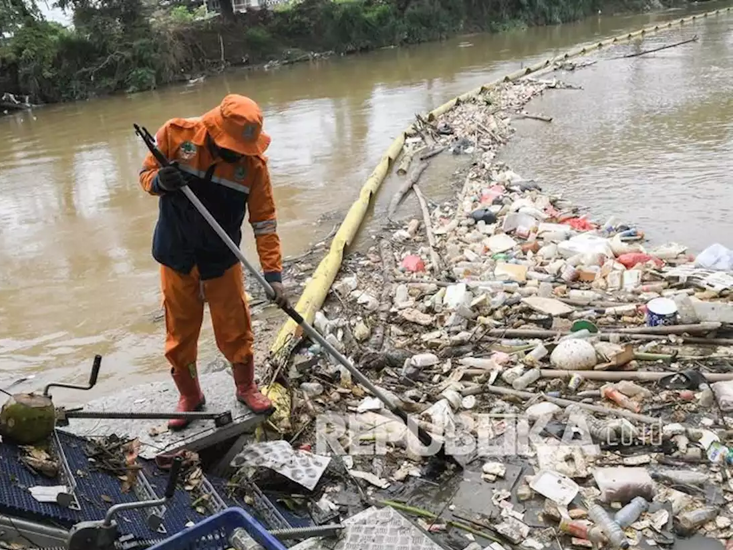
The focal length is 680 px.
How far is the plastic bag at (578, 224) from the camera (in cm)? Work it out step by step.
Edges: (559, 222), (596, 225)
True span: about 36.5 cm
Span in pixels = sqrt((596 - 559)^2 + (225 - 222)^2) = 37 px
Depth = focal length * true span / span in pixels = 680 * 36.5 / 37 = 670.8 cm
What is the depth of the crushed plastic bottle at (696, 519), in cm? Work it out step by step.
Edges: (675, 532), (714, 506)
True span: about 20.4 cm
Span in pixels = sqrt((714 - 675)^2 + (532 - 506)^2) = 47 px
Depth = focal length * true span / span in pixels = 680 * 20.4 / 47 = 295.1 cm
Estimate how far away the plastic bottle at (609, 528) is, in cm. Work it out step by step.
Edges: (592, 505), (624, 546)
True span: about 22.5 cm
Span in pixels = sqrt((624 - 592)^2 + (546 - 505)^2) = 52 px
Depth = focal length * true span / span in pixels = 680 * 22.5 / 52 = 294.2 cm
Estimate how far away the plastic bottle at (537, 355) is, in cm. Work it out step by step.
Edges: (525, 363), (545, 346)
True span: about 16.8 cm
Span in pixels = sqrt((545 - 525)^2 + (363 - 346)^2) = 26 px
Depth = focal length * true span / span in pixels = 680 * 16.8 / 26 = 439.4 cm
